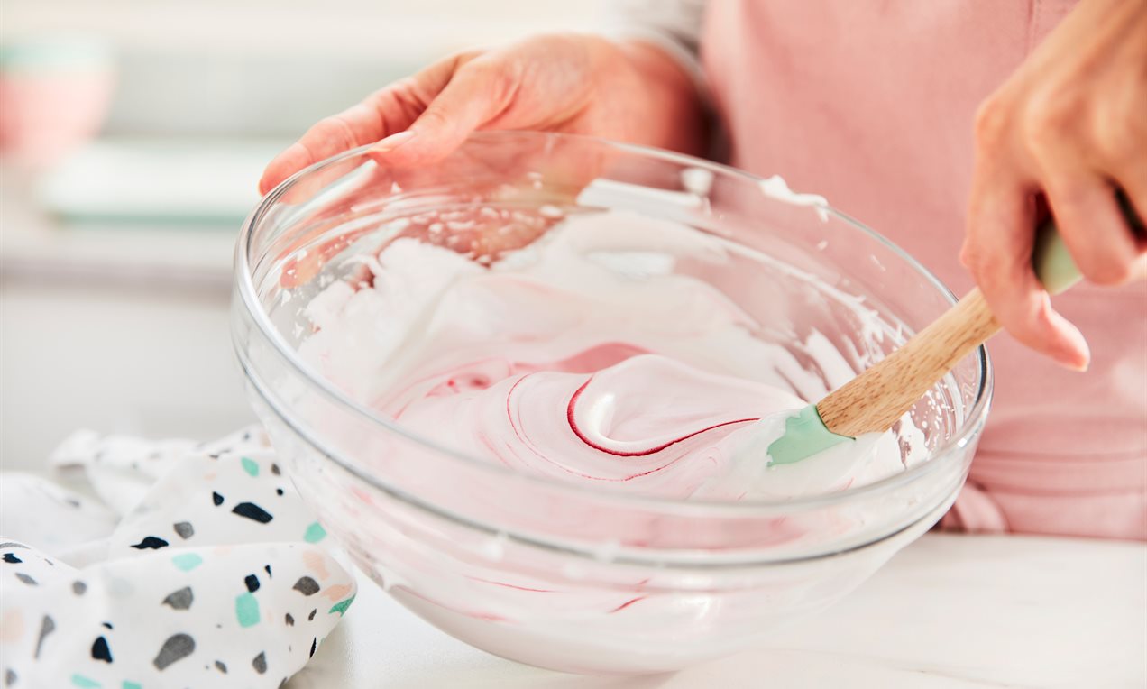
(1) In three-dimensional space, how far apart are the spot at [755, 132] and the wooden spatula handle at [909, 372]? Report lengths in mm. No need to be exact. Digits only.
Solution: 258
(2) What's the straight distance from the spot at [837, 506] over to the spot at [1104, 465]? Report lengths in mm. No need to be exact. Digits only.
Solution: 277
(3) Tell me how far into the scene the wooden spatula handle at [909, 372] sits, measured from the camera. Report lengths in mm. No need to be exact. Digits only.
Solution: 501
